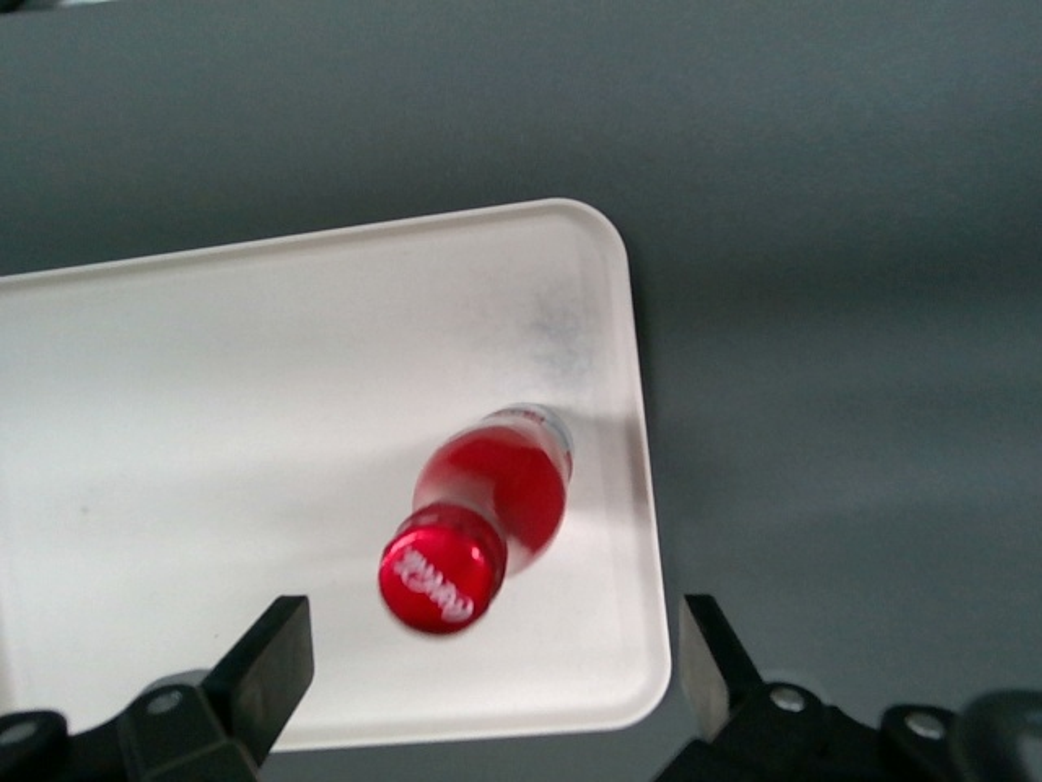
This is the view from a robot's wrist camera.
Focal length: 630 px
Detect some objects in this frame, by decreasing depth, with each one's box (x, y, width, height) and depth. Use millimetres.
1. white plastic tray: [0, 200, 669, 549], 331 mm
2. red bottle: [379, 404, 192, 230], 173 mm

